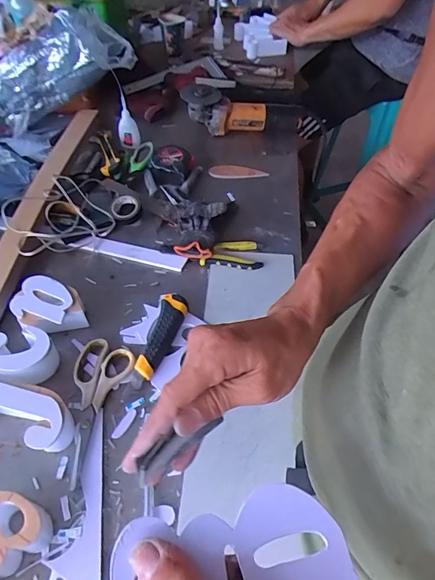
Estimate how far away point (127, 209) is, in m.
0.726
